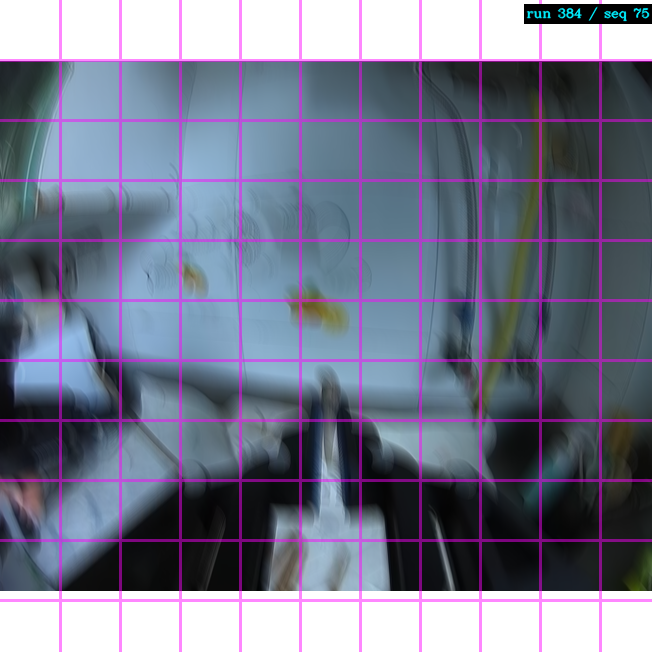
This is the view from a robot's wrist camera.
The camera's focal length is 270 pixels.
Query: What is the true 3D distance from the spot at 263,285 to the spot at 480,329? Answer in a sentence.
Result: The distance from the spot at 263,285 to the spot at 480,329 is 37.3 centimeters.
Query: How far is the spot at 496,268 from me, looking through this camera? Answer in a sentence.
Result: By my estimate, the spot at 496,268 is 36.3 centimeters from the camera.
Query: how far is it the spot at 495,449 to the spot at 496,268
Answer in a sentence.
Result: The 3D distance between the spot at 495,449 and the spot at 496,268 comes to 35.7 centimeters.
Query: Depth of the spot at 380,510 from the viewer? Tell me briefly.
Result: The spot at 380,510 is at a depth of 6.4 centimeters.
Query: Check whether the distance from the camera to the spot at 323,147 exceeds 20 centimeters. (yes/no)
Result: yes
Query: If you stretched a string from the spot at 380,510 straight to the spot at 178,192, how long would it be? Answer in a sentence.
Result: Measured point to point, the spot at 380,510 and the spot at 178,192 are 55.3 centimeters apart.
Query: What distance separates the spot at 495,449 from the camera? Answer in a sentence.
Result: In this image, the depth of the spot at 495,449 is roughly 43.0 centimeters.
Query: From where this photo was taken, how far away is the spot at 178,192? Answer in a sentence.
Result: From where the picture was taken, the spot at 178,192 is about 41.5 centimeters away.
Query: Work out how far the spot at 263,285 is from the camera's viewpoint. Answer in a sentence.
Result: Measured from the camera, the spot at 263,285 is 44.7 centimeters away.
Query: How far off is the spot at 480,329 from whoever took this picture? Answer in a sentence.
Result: Seen from the camera, the spot at 480,329 lies at a depth of 40.0 centimeters.
